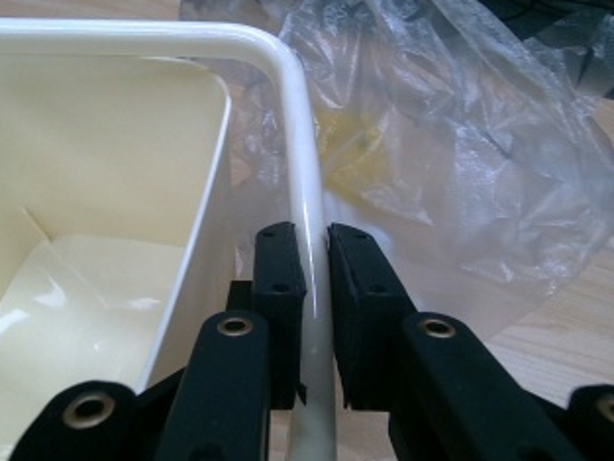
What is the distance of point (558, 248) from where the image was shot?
15.2cm

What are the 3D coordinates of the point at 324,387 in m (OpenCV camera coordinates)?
(0.003, 0.031, 0.084)

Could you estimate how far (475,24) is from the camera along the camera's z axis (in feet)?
0.428

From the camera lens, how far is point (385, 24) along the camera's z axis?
6.02 inches

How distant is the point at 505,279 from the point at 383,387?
96mm

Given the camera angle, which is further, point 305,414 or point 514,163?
point 514,163

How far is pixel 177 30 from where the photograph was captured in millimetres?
157

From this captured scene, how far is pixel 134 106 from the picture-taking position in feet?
0.624

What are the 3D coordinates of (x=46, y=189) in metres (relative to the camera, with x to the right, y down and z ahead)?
(-0.152, -0.024, 0.235)

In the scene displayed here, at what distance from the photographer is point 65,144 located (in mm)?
211

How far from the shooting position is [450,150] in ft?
0.479

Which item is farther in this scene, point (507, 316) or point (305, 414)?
point (507, 316)

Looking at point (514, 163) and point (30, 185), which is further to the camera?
point (30, 185)

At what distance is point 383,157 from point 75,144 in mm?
158

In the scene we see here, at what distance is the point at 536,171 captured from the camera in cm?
14.2

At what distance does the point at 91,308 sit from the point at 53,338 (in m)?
0.025
